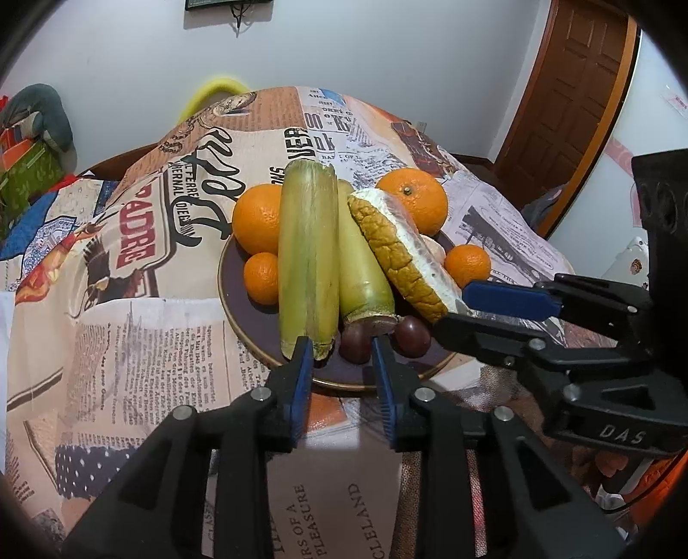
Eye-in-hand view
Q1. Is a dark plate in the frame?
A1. Yes

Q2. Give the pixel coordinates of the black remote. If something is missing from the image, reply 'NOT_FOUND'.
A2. NOT_FOUND

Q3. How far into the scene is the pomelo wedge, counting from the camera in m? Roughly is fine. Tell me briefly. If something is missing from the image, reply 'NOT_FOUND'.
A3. Looks like 0.15 m.

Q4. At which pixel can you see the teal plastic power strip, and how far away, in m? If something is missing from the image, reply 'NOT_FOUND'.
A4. NOT_FOUND

